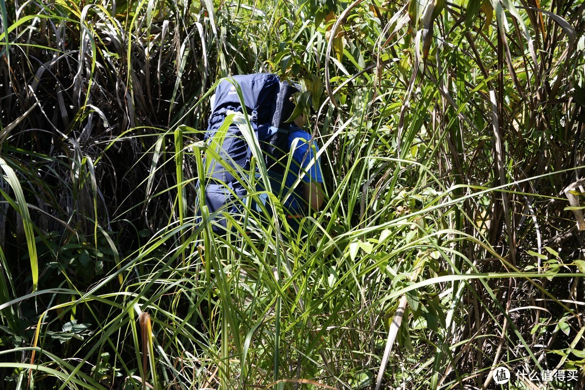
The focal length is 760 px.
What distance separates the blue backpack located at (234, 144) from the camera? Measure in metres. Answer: 3.44 m
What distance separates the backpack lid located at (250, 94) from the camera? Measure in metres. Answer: 3.44 m
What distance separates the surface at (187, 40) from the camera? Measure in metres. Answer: 3.65 m
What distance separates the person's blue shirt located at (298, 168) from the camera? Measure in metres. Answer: 3.49 m
